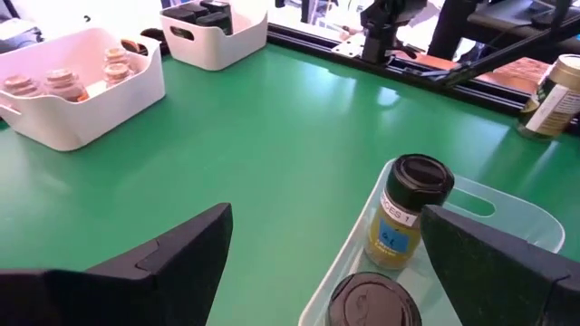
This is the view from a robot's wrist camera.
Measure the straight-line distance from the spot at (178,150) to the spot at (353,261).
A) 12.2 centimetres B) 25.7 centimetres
B
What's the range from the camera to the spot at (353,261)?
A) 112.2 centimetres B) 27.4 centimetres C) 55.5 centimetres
B
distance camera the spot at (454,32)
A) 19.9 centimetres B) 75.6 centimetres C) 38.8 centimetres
B
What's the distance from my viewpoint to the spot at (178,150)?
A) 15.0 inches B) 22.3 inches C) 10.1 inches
A
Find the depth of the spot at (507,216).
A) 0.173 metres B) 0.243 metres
B
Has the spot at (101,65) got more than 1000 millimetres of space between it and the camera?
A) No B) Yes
A
